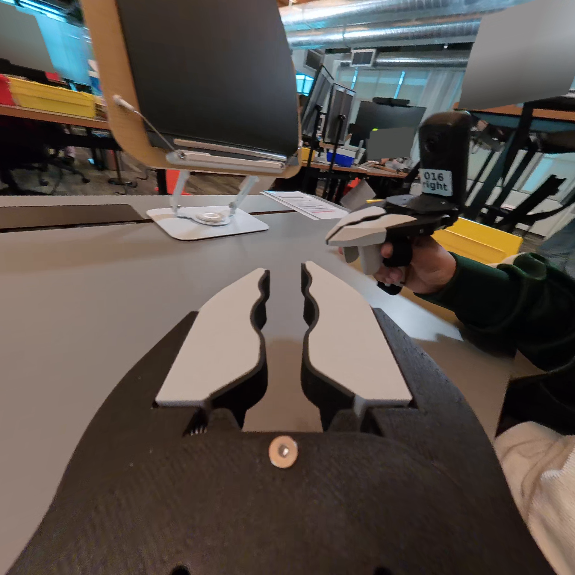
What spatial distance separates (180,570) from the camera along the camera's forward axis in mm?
37

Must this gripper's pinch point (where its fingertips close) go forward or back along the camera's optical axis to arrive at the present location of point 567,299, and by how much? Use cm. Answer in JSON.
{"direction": "forward", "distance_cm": 14.1}

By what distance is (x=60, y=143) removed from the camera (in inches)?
50.37

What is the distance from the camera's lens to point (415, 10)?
371.3 cm

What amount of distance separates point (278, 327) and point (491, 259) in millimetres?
393

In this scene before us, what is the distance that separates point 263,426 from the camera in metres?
0.19

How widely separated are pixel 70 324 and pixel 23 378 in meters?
0.06

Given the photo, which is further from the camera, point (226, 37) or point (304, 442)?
point (226, 37)

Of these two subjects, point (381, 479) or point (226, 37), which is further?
point (226, 37)

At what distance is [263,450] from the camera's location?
1.98 inches

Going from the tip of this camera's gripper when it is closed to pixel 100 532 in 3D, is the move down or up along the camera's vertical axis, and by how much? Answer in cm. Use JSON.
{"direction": "down", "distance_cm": 5.0}

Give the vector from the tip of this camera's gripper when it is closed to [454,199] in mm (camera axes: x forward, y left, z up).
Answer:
(126, -188, 89)

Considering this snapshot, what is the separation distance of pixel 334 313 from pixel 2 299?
0.35m

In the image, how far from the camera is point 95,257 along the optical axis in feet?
1.12

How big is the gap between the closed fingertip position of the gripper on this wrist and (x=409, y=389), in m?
0.09

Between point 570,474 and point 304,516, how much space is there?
30.6cm

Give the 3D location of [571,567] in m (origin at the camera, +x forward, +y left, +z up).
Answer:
(0.169, -0.199, -0.196)

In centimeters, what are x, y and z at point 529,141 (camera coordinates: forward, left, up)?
(171.7, -172.2, 103.7)

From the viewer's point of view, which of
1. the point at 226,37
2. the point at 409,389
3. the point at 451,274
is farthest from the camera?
the point at 226,37

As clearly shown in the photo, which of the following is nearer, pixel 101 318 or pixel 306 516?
pixel 306 516

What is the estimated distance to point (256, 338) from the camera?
8.2 centimetres

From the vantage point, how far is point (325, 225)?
673 millimetres

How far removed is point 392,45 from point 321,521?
22.799 ft

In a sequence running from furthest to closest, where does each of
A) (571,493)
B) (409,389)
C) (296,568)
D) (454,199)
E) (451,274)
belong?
1. (451,274)
2. (454,199)
3. (571,493)
4. (409,389)
5. (296,568)

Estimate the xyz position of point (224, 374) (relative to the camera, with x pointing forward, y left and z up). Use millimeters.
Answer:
(70, 18, -25)

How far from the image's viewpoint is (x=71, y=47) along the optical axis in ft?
12.04
